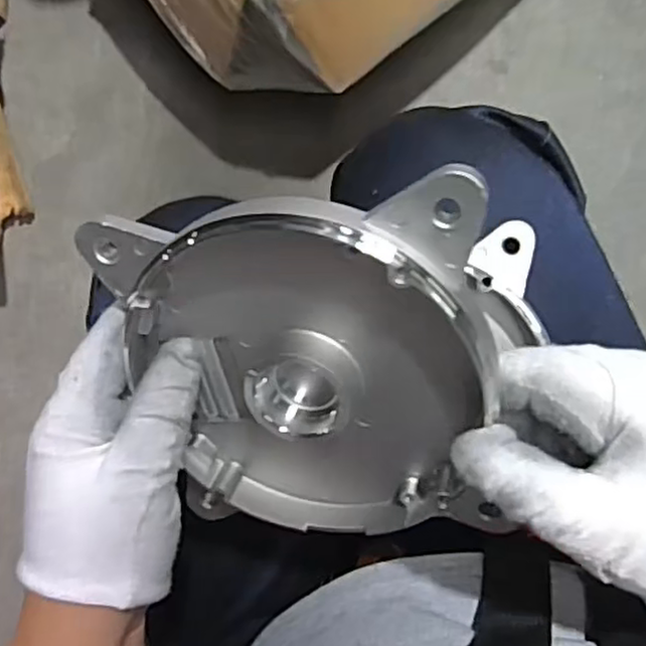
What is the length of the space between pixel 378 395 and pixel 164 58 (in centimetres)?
64.8

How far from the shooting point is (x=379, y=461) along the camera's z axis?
28.4 cm

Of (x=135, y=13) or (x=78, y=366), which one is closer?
(x=78, y=366)

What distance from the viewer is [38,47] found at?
803 millimetres

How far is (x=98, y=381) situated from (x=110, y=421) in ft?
0.053

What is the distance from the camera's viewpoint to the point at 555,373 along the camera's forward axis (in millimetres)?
237

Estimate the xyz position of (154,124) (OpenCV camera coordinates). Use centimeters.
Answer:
(-19.0, -22.1, 79.3)

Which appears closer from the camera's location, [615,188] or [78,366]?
[78,366]

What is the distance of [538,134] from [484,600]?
254 millimetres

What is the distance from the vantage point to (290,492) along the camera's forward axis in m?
0.301

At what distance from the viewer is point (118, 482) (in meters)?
0.248

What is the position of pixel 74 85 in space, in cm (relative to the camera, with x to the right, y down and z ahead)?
(-28.1, -26.7, 79.9)

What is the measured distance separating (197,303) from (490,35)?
61.8 cm

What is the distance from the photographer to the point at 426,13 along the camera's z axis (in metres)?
0.621

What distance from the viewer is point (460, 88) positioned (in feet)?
2.471

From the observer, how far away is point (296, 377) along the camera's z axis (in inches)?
10.79

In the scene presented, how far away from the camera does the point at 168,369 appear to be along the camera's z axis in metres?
0.266

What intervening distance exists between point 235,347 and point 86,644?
0.402ft

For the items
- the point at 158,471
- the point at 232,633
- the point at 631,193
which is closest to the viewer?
the point at 158,471

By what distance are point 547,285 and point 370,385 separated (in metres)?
0.142

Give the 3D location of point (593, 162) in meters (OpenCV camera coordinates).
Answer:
(0.286, -0.168, 0.756)

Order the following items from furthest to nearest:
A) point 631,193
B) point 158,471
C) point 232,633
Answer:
point 631,193 > point 232,633 > point 158,471
